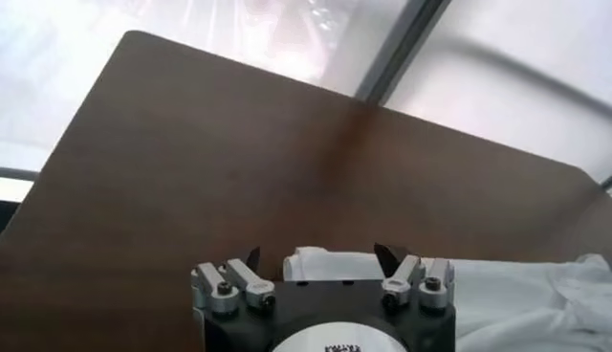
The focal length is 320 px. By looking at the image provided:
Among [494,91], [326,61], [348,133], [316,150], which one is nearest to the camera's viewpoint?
[316,150]

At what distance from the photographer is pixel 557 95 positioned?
963 mm

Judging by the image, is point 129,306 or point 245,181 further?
point 245,181

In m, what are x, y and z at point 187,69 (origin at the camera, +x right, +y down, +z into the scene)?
(-0.179, -0.161, 0.468)

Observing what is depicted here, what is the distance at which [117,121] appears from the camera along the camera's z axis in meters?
0.348

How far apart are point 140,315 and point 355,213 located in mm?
257

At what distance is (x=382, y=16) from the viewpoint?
2.333 feet

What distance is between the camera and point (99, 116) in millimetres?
342

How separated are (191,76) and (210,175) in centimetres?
19.5

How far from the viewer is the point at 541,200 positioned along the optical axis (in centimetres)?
64.4

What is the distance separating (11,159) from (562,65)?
1.514 metres

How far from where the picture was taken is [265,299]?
0.148 metres

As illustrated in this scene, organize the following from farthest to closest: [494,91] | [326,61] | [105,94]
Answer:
[494,91] > [326,61] > [105,94]

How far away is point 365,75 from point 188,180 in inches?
24.17

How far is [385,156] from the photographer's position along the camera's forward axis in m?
0.519

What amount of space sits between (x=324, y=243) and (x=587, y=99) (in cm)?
113.6

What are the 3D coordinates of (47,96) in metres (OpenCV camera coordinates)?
(-0.592, -0.184, 0.707)

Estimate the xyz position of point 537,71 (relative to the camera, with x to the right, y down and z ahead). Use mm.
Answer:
(659, -303, 890)

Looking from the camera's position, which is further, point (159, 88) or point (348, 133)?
point (348, 133)

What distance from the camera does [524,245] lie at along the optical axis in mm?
507

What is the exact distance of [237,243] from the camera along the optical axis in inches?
11.90

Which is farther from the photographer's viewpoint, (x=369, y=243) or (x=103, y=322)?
(x=369, y=243)

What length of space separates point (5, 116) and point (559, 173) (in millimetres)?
1351
